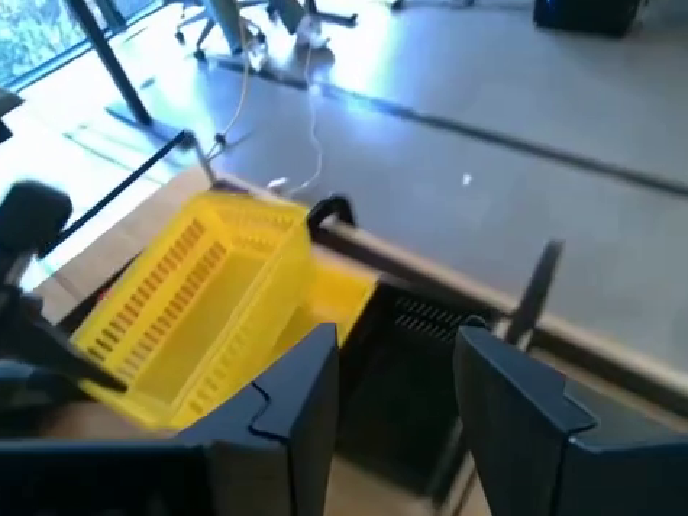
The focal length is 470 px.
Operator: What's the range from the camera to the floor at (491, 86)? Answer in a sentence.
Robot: In camera coordinates, the floor at (491, 86) has a depth of 2.39 m.
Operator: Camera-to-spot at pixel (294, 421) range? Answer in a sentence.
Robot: From where the picture was taken, the spot at pixel (294, 421) is about 0.06 m away.
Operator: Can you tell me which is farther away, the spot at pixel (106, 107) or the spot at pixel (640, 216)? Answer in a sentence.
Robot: Seen from the camera, of the spot at pixel (106, 107) and the spot at pixel (640, 216) the further one is the spot at pixel (106, 107).
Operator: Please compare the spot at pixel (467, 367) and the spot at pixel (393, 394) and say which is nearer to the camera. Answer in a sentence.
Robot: Of the two, the spot at pixel (467, 367) and the spot at pixel (393, 394), the one nearest the camera is the spot at pixel (467, 367).
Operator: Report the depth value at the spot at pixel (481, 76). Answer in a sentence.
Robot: Along the camera's viewing axis, the spot at pixel (481, 76) is 2.48 m out.
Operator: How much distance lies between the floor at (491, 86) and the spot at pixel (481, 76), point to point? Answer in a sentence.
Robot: In the real scene, the floor at (491, 86) and the spot at pixel (481, 76) are separated by 0.12 m, point to point.
